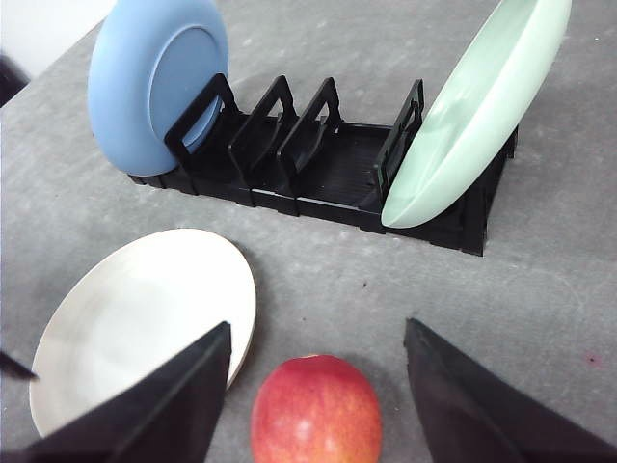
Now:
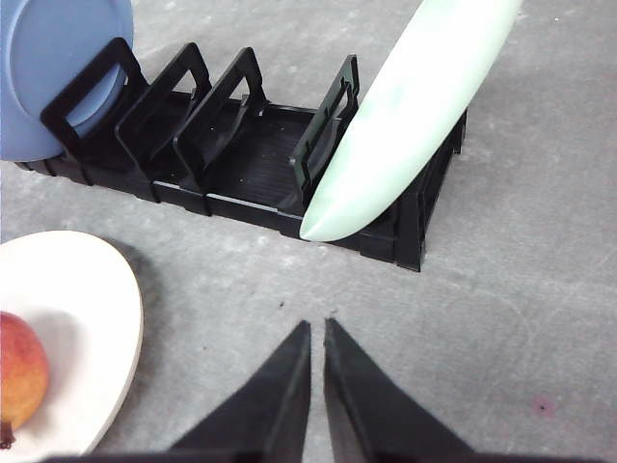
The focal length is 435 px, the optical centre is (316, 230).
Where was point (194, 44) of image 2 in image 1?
[283, 77]
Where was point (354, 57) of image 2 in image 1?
[420, 81]
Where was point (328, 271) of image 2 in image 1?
[402, 257]
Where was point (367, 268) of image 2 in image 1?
[436, 254]
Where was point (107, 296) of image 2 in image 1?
[220, 281]
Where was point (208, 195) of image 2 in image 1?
[298, 198]
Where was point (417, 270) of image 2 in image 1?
[480, 255]
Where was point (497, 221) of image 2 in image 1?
[549, 213]
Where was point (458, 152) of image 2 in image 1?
[511, 157]
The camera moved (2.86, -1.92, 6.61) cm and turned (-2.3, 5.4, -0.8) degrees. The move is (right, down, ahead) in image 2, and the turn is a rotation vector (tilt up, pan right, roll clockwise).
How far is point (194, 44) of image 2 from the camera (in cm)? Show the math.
Same point in image 1: (283, 77)
Lens distortion: small
Corrected for the turn = (283, 77) rotated by (2.3, -5.4, 0.8) degrees = (243, 54)
Disparity in x = 243 − 194 = 49 px
Pixels from centre = 243 − 316 = -73 px
Depth = (focal length × move right − pixels from centre × move ahead) / disparity = (435 × 2.86 − (-73) × 6.61) / 49 = (1244.1 − (-482.53)) / 49 = 1726.63 / 49 = 35.2 cm
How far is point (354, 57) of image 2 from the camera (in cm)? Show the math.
Same point in image 1: (420, 81)
Lens distortion: small
Corrected for the turn = (420, 81) rotated by (2.3, -5.4, 0.8) degrees = (381, 65)
Disparity in x = 381 − 354 = 27 px
Pixels from centre = 381 − 316 = 65 px
Depth = (focal length × move right − pixels from centre × move ahead) / disparity = (435 × 2.86 − 65 × 6.61) / 27 = (1244.1 − 429.65) / 27 = 814.45 / 27 = 30.2 cm
